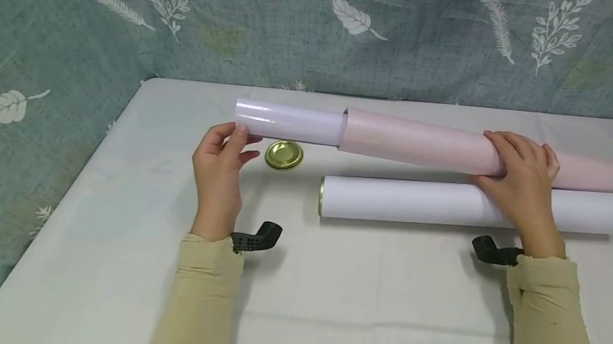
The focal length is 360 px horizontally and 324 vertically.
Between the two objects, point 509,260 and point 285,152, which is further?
point 285,152

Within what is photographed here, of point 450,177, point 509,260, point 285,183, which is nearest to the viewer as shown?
point 509,260

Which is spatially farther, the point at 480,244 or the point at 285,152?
the point at 285,152

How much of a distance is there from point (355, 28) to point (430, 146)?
26.6cm

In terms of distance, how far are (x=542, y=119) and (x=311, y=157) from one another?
0.442m

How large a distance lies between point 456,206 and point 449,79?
0.918 ft

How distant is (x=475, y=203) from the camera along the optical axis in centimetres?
46.8

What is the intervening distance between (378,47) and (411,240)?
1.153ft

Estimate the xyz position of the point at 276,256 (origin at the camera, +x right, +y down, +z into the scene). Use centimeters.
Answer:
(-3.9, 12.8, 51.4)

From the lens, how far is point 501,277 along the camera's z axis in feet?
1.527

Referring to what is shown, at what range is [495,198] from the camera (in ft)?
1.458

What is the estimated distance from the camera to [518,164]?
0.430m

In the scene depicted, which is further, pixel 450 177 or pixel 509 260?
pixel 450 177

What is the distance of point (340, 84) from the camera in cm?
65.4

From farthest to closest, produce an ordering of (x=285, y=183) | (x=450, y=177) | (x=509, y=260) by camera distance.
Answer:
(x=285, y=183), (x=450, y=177), (x=509, y=260)

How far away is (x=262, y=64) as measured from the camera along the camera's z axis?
2.186 ft

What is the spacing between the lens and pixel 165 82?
0.731 metres

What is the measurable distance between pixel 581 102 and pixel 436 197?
380mm

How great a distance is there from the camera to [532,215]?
409 mm

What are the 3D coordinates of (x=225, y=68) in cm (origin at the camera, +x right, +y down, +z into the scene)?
(-15.0, -21.6, 68.7)

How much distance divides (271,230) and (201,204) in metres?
0.090

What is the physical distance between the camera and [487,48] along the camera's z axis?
56.1cm

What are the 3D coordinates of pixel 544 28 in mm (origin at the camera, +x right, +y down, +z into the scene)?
(375, -251, 511)
